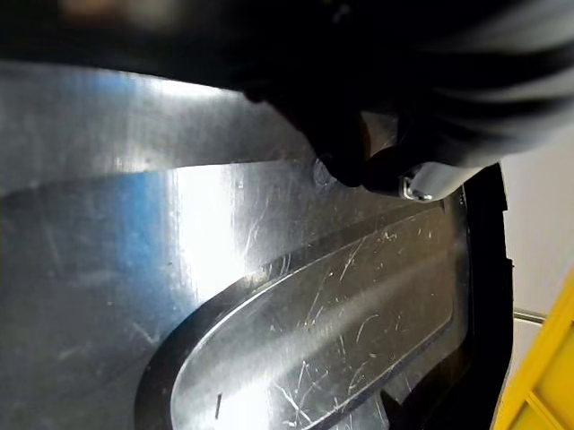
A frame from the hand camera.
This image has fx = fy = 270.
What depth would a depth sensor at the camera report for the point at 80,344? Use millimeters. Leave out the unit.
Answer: 60
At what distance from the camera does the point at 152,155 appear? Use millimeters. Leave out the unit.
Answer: 63
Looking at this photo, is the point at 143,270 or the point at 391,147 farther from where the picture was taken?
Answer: point at 391,147
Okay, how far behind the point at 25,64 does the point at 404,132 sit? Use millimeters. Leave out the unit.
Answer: 33
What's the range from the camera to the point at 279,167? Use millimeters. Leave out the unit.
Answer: 83
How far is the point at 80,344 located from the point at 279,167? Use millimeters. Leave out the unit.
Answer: 65
